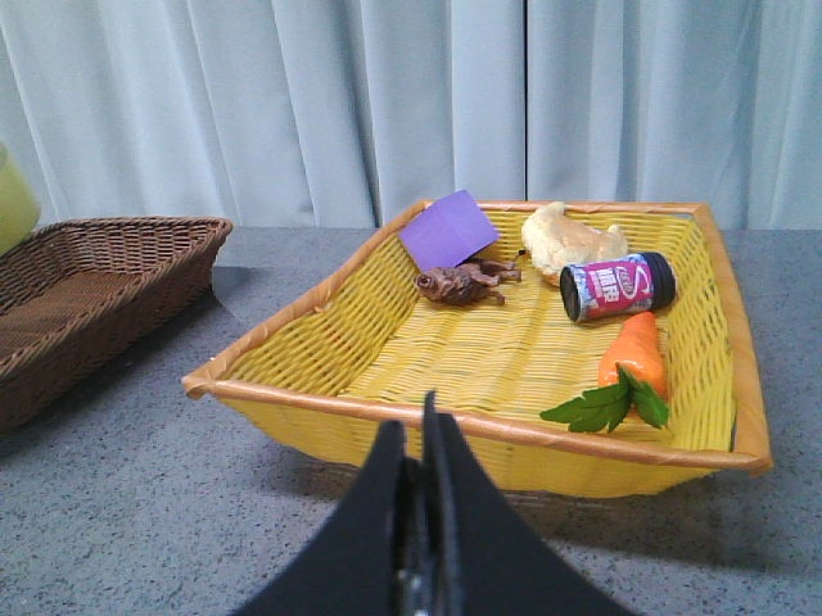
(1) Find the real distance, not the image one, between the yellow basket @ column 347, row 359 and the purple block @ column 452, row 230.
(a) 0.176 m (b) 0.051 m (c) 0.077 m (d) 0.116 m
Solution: (a)
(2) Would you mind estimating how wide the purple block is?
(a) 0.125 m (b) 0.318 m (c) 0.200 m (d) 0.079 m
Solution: (d)
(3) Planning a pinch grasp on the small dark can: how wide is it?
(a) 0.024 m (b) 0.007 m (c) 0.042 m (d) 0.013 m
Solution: (c)
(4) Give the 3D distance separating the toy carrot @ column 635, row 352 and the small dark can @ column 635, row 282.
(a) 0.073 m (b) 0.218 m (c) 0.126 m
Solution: (c)
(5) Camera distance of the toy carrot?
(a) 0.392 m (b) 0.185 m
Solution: (a)
